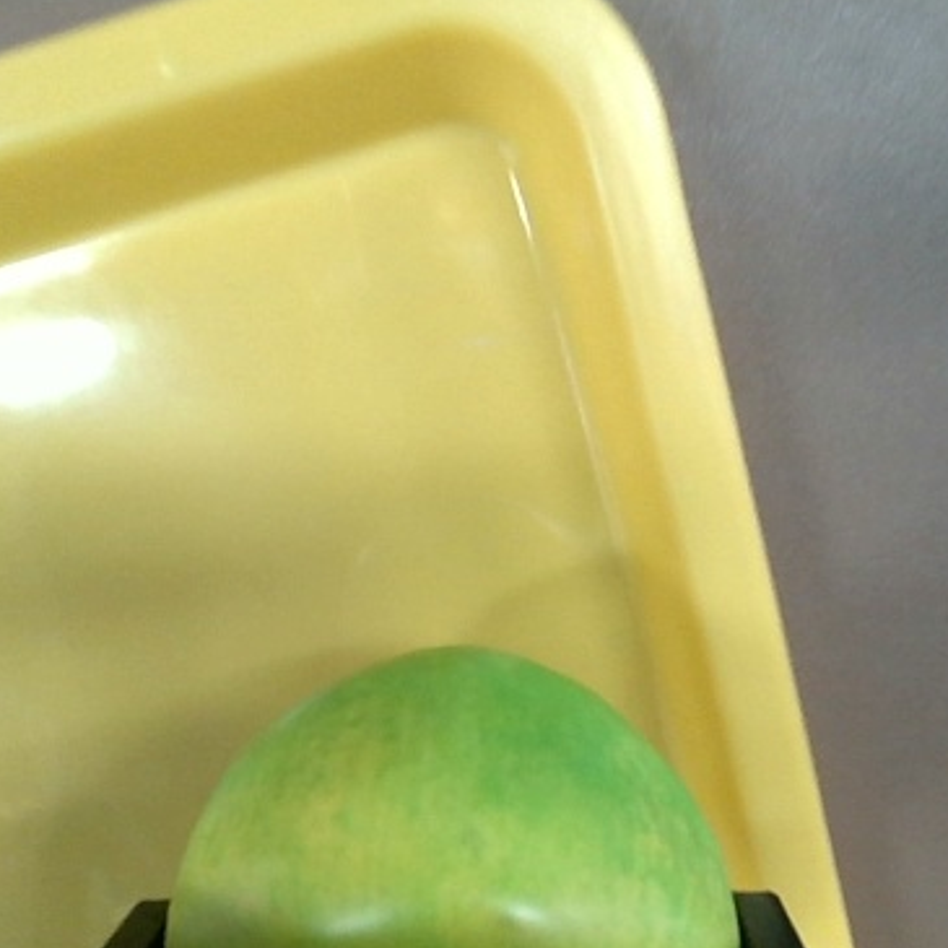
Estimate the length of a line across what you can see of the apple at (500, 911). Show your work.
True size ≈ 7.4 cm
Edge pixels: (170, 911), (736, 911)
Apparent size = 736 − 170 = 566 px
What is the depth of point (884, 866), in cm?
22.1
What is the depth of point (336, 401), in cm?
19.1
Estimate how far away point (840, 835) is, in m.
0.219
